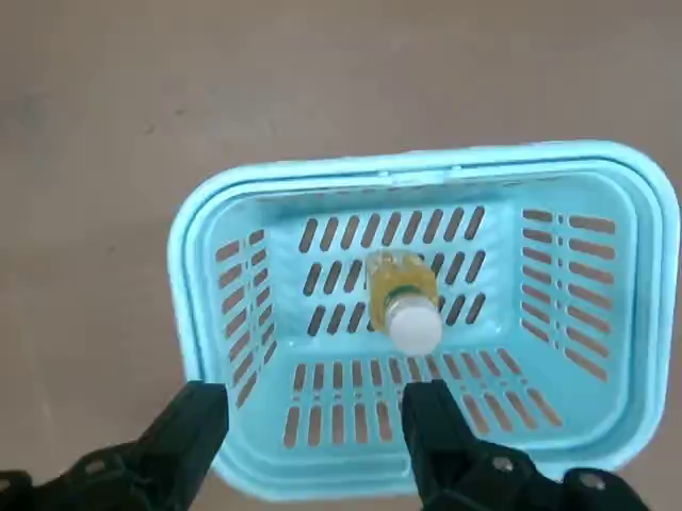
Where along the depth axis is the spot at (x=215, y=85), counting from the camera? 406 mm
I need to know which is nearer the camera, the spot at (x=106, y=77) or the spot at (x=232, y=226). the spot at (x=232, y=226)
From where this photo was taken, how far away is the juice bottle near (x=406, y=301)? 297 mm
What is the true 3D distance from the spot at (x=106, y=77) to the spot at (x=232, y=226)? 234 mm
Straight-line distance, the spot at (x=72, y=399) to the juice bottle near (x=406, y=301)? 417 mm
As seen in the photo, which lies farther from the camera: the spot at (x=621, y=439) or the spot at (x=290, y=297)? the spot at (x=290, y=297)
